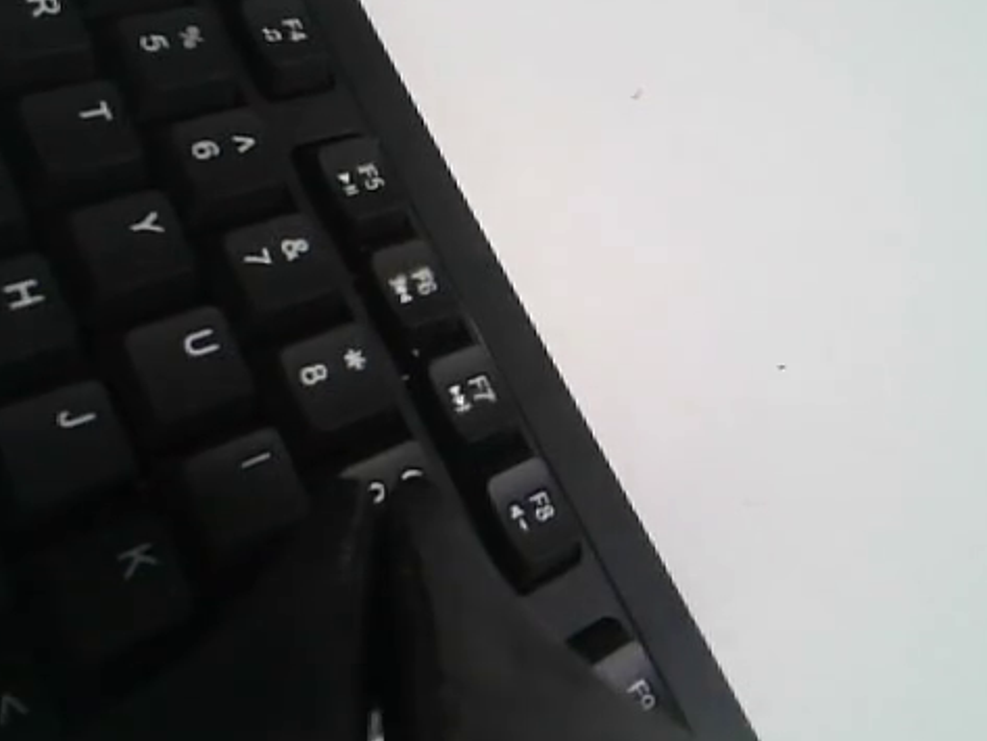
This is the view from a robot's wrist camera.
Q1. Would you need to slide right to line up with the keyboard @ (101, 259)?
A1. No

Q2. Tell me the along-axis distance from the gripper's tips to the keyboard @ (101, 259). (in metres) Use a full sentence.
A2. To be level with the keyboard @ (101, 259), the gripper must still advance 0.033 m.

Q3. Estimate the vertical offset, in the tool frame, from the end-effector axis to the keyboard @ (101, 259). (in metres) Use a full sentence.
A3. The TCP, moving up or down in the tool frame to center on the keyboard @ (101, 259), needs to go 0.033 m up.

